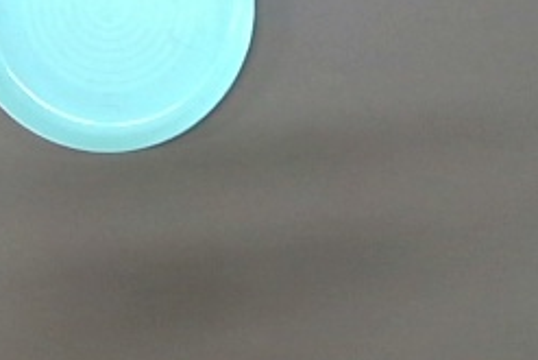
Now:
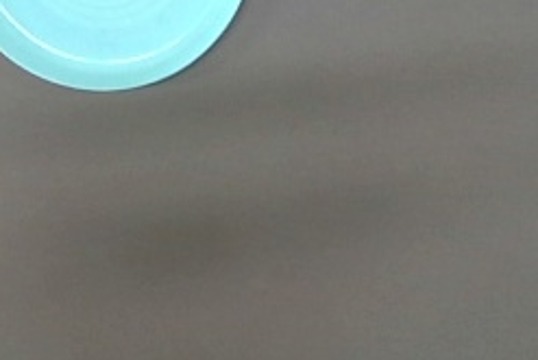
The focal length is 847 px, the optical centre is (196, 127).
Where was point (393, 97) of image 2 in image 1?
[389, 158]
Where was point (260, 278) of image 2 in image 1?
[261, 336]
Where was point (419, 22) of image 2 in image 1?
[413, 86]
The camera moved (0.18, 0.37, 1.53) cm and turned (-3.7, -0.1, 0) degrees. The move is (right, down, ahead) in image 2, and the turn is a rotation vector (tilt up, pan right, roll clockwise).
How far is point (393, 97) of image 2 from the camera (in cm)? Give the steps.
In image 1: (389, 158)
Lens distortion: small
With the camera's turn undone = (389, 158) rotated by (3.7, 0.1, 0) degrees = (391, 103)
Shift in y = 103 - 97 = 6 px, too small to triangulate
Depth by eye ≈ 53.1 cm
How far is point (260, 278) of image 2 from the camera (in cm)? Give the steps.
In image 1: (261, 336)
Lens distortion: small
With the camera's turn undone = (261, 336) rotated by (3.7, 0.1, 0) degrees = (262, 279)
Shift in x = 262 - 260 = 2 px, too small to triangulate
Depth by eye ≈ 56.2 cm
